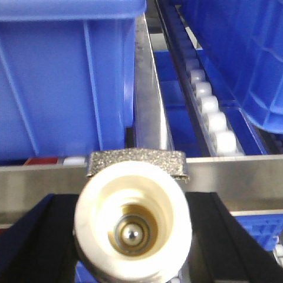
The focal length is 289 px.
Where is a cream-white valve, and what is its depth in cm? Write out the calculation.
Position in the image: (133, 176)
Edges: (74, 221), (190, 221)
Size in pixels = 190 - 74 = 116 px
True size ≈ 3.4 cm
Depth = focal length * true size / size in pixels = 289 * 3.4 / 116 = 8.5 cm
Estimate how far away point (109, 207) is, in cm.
9.3
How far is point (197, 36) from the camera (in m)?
0.512
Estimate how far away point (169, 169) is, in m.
0.107
